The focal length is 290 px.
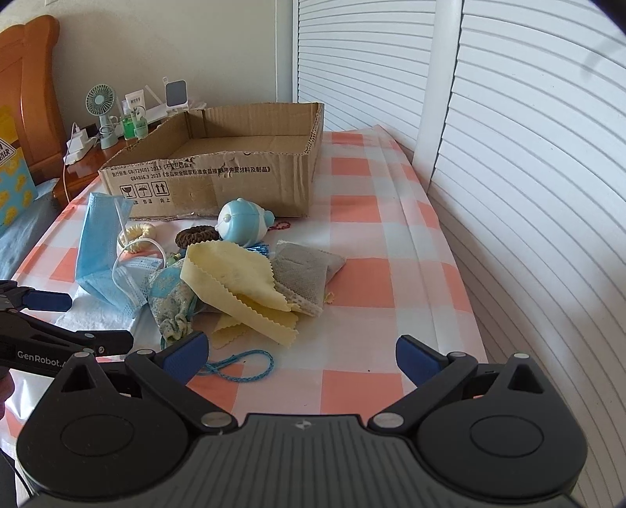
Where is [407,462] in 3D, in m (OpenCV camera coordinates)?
(0.020, 0.039, 0.046)

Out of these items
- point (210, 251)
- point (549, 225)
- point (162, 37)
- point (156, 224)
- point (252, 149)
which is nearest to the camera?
point (210, 251)

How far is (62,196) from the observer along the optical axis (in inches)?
21.24

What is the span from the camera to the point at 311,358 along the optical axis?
194 mm

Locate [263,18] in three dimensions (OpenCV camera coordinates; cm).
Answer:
(-14.7, -86.6, 73.2)

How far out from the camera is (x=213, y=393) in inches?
6.82

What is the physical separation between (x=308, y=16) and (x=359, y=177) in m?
0.72

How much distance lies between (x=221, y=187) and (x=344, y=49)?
56.3cm

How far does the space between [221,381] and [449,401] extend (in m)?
0.15

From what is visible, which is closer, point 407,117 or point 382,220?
point 382,220

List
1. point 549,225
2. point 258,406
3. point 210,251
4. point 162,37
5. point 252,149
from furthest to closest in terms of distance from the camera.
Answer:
point 162,37, point 252,149, point 549,225, point 210,251, point 258,406

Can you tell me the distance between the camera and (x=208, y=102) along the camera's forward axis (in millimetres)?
896

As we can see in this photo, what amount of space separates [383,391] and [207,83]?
107.4cm

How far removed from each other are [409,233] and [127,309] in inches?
10.73

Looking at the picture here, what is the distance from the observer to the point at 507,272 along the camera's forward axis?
1.016 feet

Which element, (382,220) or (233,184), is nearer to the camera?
(233,184)

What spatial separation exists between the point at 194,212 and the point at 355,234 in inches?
6.92

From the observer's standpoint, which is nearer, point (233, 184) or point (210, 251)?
point (210, 251)

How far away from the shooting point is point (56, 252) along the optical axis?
0.28m

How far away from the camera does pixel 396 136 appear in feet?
1.68

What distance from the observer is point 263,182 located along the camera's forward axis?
0.27 m

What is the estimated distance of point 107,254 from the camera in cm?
23.2

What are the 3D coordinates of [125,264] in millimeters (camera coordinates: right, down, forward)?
(-160, -3, 224)
